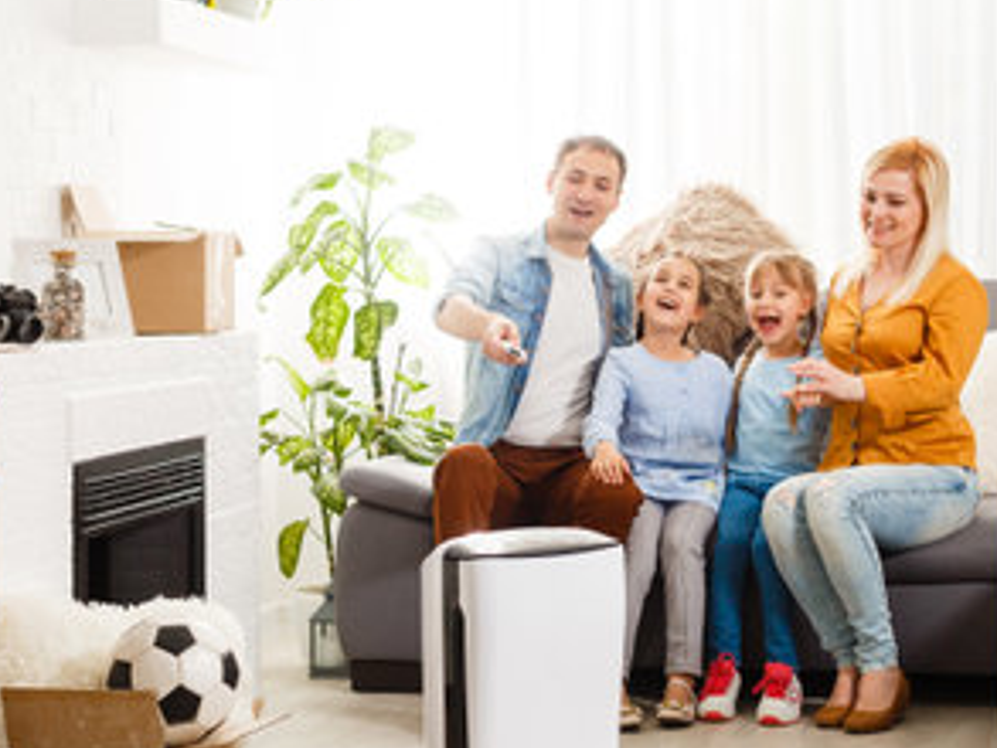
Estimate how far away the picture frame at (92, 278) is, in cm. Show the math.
Edges: (11, 271), (122, 272)
Real size ≈ 20.3 cm
Apparent size = √((122 - 11)² + (272 - 271)²) = 111 px
Focal length ≈ 1860 px
Depth = focal length × real size / apparent size = 1860 × 20.3 / 111 = 340.2 cm
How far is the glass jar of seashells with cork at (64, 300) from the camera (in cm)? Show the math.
Edges: (62, 248), (62, 341)
Real size ≈ 16.4 cm
Apparent size = 341 - 248 = 93 px
Depth = focal length × real size / apparent size = 1860 × 16.4 / 93 = 328.0 cm
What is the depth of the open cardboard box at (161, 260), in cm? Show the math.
Edges: (63, 232), (235, 286)
Real size ≈ 34.7 cm
Apparent size = √((235 - 63)² + (286 - 232)²) = 180 px
Depth = focal length × real size / apparent size = 1860 × 34.7 / 180 = 358.6 cm
